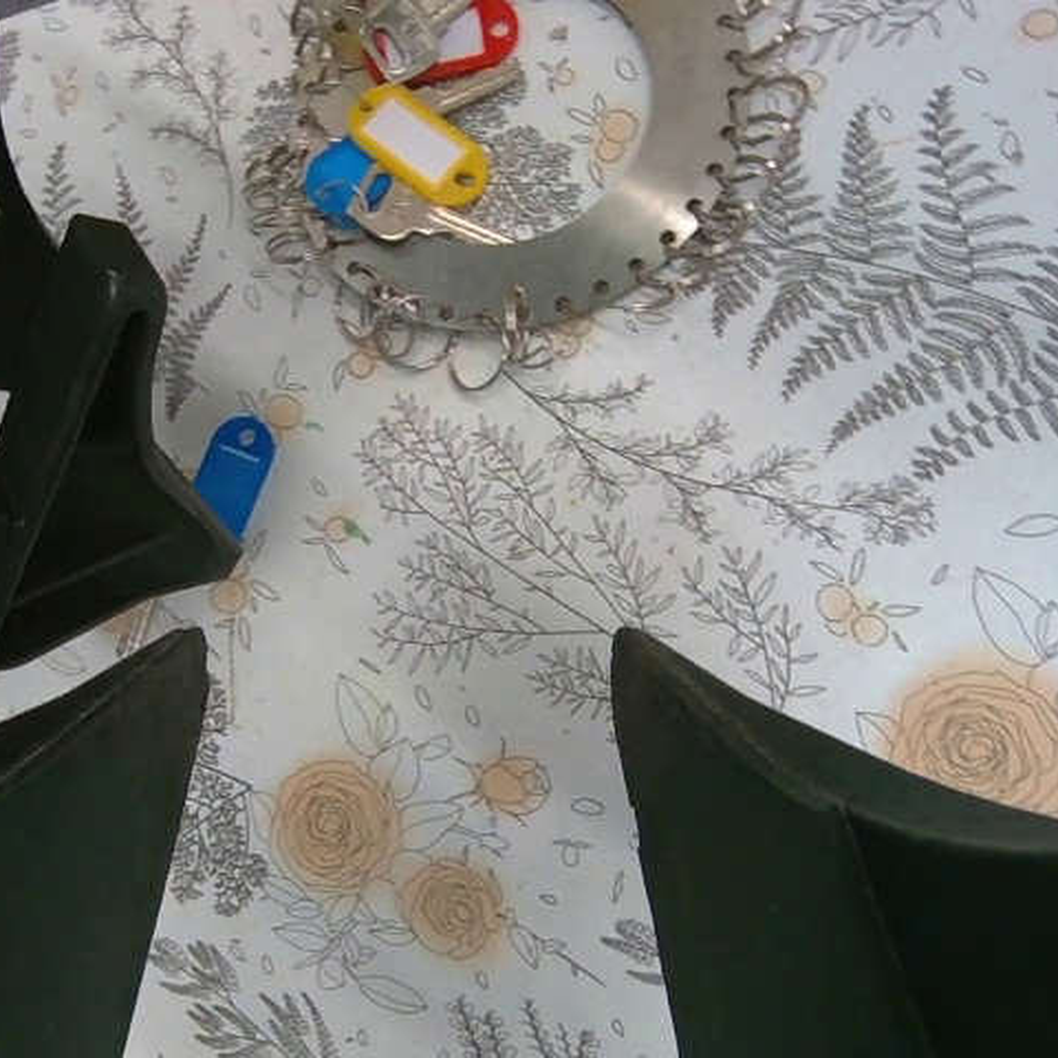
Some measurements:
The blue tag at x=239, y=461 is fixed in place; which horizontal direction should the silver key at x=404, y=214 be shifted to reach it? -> left
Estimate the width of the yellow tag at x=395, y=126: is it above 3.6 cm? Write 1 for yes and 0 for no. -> 0
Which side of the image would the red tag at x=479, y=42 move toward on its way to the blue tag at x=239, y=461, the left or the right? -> left
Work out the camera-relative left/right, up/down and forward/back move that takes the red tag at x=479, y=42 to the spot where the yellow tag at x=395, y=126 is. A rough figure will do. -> 3 cm to the left / 3 cm down / 1 cm back
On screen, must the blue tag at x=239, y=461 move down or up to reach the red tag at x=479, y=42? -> up
